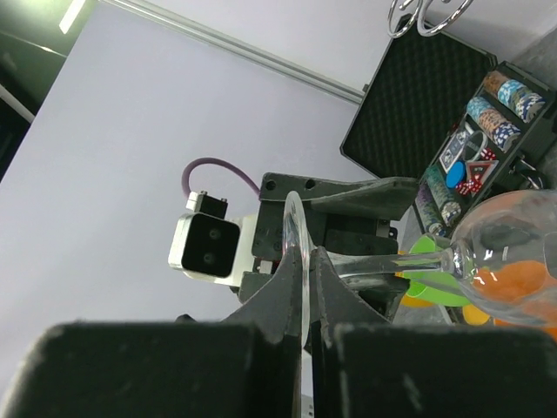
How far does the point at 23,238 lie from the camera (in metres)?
0.877

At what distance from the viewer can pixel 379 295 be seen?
7.89 inches

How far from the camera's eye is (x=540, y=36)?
65.2 cm

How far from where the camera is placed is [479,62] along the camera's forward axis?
68.0 cm

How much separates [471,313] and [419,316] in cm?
17.8

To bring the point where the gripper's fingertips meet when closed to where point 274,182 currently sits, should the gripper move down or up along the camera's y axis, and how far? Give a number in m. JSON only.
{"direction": "up", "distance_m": 0.036}

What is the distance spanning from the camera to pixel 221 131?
98.6 centimetres

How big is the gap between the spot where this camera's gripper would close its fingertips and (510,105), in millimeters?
569

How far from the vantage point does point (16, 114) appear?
2571mm

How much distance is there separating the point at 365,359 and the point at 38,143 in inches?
41.60

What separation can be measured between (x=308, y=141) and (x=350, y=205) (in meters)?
0.816

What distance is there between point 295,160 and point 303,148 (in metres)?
0.041

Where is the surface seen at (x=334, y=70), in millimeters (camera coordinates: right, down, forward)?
(151, -368, 987)

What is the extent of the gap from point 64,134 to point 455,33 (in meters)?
0.899

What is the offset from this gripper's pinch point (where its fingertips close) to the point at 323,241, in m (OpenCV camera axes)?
(0.020, 0.005, 0.110)

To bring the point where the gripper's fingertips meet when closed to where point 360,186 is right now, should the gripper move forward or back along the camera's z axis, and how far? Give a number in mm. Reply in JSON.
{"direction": "forward", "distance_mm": 58}

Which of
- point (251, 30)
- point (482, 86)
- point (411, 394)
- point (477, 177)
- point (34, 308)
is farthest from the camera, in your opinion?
point (251, 30)

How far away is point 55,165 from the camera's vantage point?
0.912 meters

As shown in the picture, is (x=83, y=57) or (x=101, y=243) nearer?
(x=101, y=243)

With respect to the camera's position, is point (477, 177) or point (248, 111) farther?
point (248, 111)

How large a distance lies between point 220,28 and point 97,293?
2.336ft

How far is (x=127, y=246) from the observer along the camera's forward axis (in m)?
0.906

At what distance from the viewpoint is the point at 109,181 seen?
924mm

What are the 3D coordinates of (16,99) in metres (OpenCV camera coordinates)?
(-1.556, -0.654, 2.382)

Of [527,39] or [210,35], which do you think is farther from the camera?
[210,35]

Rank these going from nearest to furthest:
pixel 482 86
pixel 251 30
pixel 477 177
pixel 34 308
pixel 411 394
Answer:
pixel 411 394 < pixel 477 177 < pixel 482 86 < pixel 34 308 < pixel 251 30

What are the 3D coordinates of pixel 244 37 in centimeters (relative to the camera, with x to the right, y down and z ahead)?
(-8.4, -44.6, 98.4)
